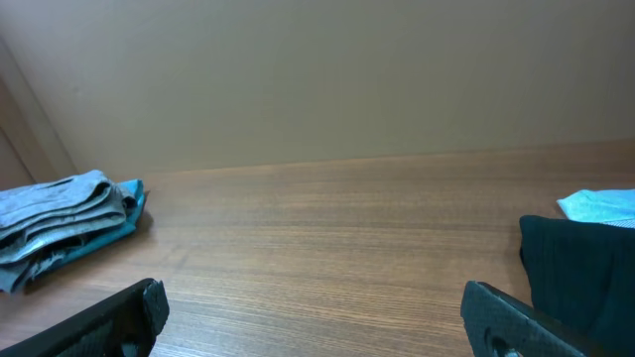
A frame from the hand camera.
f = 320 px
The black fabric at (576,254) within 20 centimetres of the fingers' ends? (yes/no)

no

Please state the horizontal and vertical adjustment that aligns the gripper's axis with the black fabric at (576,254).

23.8 centimetres right, 11.3 centimetres down

